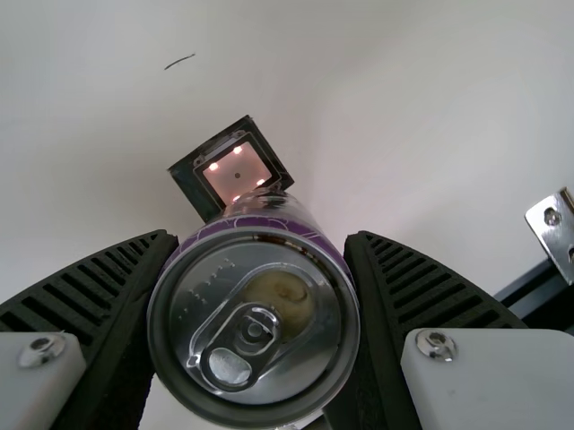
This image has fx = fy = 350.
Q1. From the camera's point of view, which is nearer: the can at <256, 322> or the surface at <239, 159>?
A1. can at <256, 322>

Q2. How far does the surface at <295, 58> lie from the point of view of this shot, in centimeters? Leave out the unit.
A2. 24.5

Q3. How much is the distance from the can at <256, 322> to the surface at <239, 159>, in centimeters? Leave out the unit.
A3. 17.3

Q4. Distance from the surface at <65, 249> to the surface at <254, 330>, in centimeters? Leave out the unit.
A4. 22.0

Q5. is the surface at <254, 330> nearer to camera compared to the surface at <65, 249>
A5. Yes

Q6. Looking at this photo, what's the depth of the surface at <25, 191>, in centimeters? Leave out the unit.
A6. 24.5

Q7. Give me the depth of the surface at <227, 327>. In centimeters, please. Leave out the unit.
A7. 9.2

